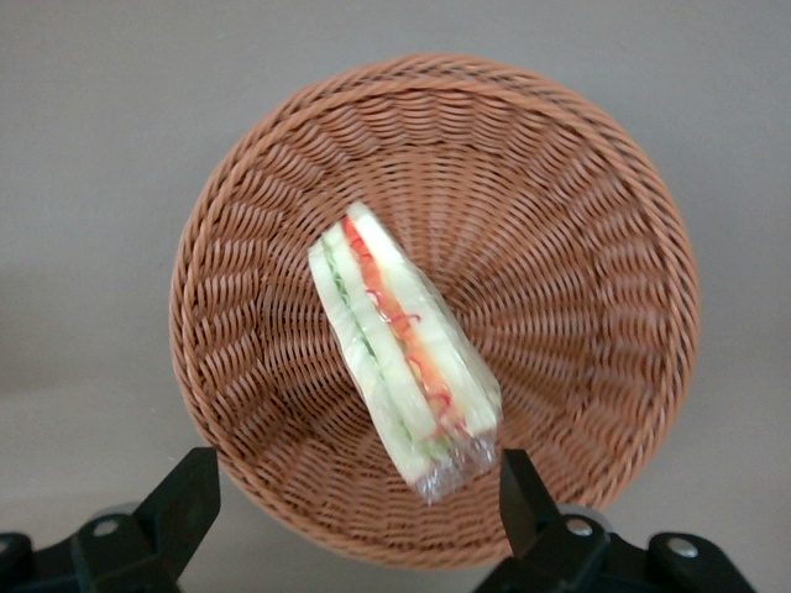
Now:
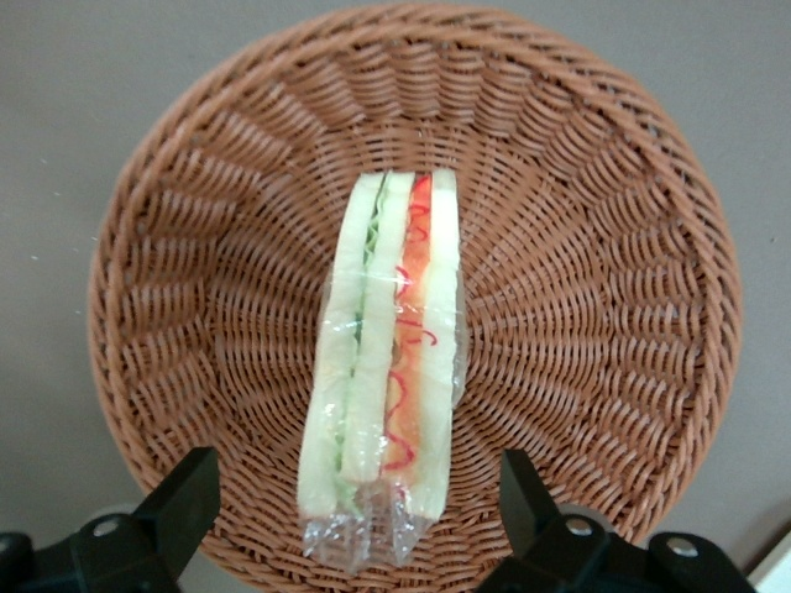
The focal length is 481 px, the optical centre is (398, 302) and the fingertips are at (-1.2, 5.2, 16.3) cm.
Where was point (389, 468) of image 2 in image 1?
[440, 417]
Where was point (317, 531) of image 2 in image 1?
[429, 483]
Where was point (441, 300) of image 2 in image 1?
[405, 289]
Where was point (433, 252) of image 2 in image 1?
[379, 263]
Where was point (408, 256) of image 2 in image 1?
[367, 278]
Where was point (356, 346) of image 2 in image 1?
[374, 359]
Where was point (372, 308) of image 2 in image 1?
[368, 328]
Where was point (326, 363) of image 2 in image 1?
[362, 381]
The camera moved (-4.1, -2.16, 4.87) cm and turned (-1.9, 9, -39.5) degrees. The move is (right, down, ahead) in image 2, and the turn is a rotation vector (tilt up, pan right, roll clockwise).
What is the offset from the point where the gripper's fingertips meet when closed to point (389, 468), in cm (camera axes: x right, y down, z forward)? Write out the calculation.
Match in image 1: (440, 417)
Lens distortion: small
Without the rotation = (440, 417) rotated by (1.9, -9, 39.5) degrees = (292, 378)
Parallax in x = 292 - 389 = -97 px
Pixels from centre = 292 - 398 = -106 px
Depth = (focal length × move right - pixels from centre × move ahead) / parallax = (481 × (-4.1) - (-106) × 4.87) / (-97) = (-1972.1 - (-516.22)) / (-97) = -1455.88 / (-97) = 15.0 cm
Right of the camera = (x - centre x) × depth / focal length = (389 - 398) × 15.0 / 481 = -0.3 cm
Down from the camera = (y - centre y) × depth / focal length = (468 - 302) × 15.0 / 481 = 5.2 cm
Offset = (right, down, depth) - fingertips = (-0.3, 5.2, 15.0) - (-1.2, 5.2, 16.3) = (0.9, 0.0, -1.3) cm
Between the fingers? yes
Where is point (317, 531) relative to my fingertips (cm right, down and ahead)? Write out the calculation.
Match in image 1: (429, 483)
Lens distortion: small
Without the rotation = (429, 483) rotated by (1.9, -9, 39.5) degrees = (241, 423)
Parallax in y = 423 - 531 = -108 px
Pixels from centre = 423 - 302 = 121 px
Depth = (focal length × move down - pixels from centre × move ahead) / parallax = (481 × (-2.16) - 121 × 4.87) / (-108) = (-1038.96 - 589.27) / (-108) = -1628.23 / (-108) = 15.1 cm
Right of the camera = (x - centre x) × depth / focal length = (317 - 398) × 15.1 / 481 = -2.5 cm
Down from the camera = (y - centre y) × depth / focal length = (531 - 302) × 15.1 / 481 = 7.2 cm
Offset = (right, down, depth) - fingertips = (-2.5, 7.2, 15.1) - (-1.2, 5.2, 16.3) = (-1.3, 2.0, -1.2) cm
Between the fingers? maybe
